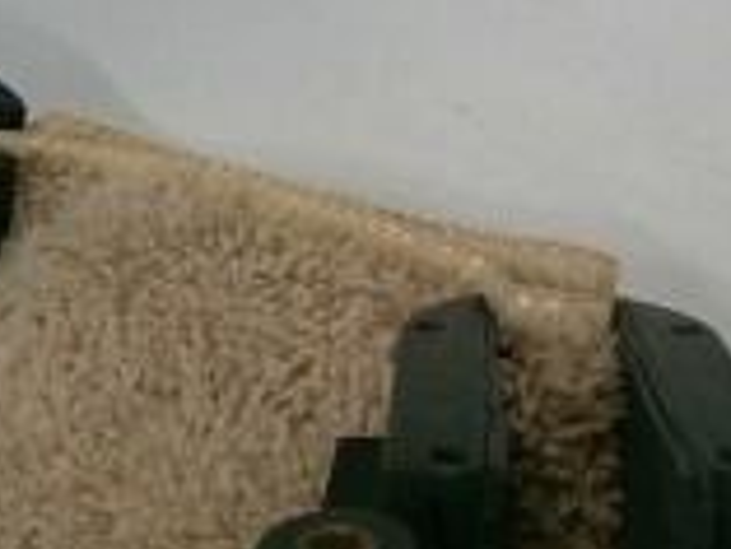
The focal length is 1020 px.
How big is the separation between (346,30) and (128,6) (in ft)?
0.14

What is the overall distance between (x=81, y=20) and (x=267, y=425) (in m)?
0.10

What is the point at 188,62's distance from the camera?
16.6 centimetres

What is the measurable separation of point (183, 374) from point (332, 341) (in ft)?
0.06

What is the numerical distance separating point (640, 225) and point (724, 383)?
4.6 cm

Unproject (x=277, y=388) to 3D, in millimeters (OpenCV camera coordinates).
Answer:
(-9, 12, 104)

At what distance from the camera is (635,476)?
3.27 inches

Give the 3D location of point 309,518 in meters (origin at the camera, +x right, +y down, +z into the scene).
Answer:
(-0.004, 0.017, 0.070)

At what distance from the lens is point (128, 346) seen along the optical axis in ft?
0.38

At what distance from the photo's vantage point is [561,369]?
0.09 meters

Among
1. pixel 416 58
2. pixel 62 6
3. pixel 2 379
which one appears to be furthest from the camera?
pixel 62 6

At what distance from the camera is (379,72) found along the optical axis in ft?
0.49

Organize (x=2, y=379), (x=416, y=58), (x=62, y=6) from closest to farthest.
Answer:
(x=2, y=379) < (x=416, y=58) < (x=62, y=6)

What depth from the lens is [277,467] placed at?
0.10m

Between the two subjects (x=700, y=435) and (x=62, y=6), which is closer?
(x=700, y=435)

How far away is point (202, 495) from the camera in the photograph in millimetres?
102

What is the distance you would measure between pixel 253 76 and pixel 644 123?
0.203 ft

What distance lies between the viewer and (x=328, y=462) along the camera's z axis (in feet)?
0.33

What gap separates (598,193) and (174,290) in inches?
2.09

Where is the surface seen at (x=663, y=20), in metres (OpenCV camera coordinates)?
(0.040, -0.034, 0.135)

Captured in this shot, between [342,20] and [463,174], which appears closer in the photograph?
[463,174]

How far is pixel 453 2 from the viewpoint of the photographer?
0.494ft

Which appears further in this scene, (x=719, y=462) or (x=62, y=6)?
(x=62, y=6)
